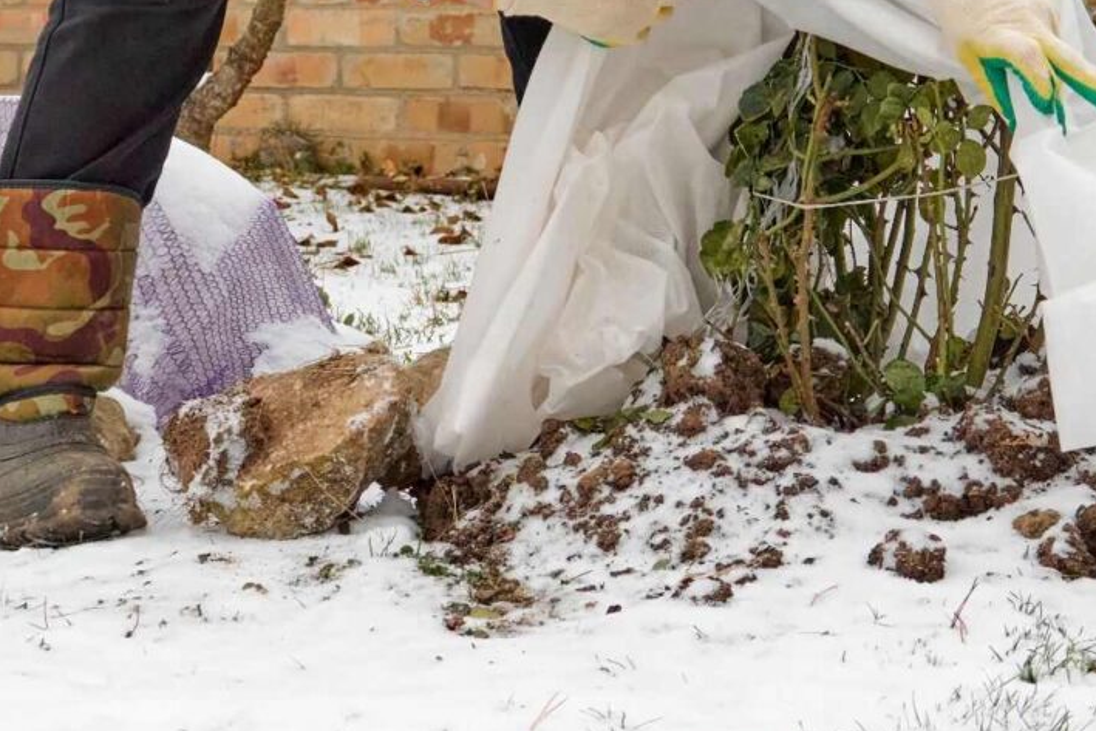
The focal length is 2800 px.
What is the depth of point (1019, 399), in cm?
268.2
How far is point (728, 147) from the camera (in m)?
2.803
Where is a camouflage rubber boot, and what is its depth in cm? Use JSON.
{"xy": [30, 353], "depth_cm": 270.6}
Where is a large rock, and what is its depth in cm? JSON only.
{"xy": [294, 444], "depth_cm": 272.1}
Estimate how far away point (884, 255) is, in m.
2.739
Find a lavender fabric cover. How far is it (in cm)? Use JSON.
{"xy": [178, 275], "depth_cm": 320.6}
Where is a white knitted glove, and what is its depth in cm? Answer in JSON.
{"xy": [1004, 16], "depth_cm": 240.4}
